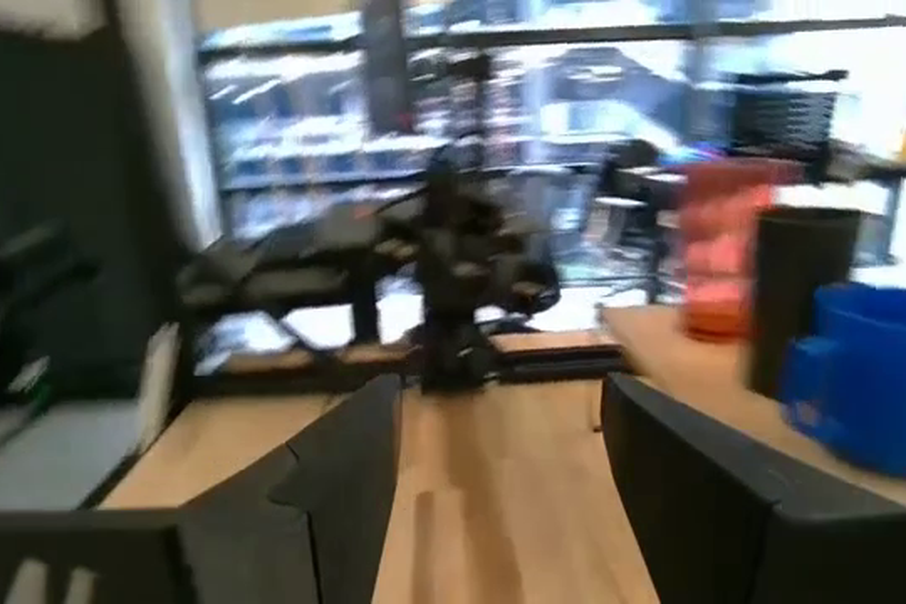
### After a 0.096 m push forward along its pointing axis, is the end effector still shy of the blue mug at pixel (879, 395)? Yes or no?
Yes

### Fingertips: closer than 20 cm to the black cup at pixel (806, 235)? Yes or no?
No

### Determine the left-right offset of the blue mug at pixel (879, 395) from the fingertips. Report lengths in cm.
Right 21.5 cm

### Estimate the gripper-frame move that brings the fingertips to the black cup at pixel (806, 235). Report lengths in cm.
Right 21.6 cm, down 2.6 cm, forward 24.6 cm

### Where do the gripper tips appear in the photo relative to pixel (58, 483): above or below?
Above

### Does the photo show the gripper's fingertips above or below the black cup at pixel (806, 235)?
Below

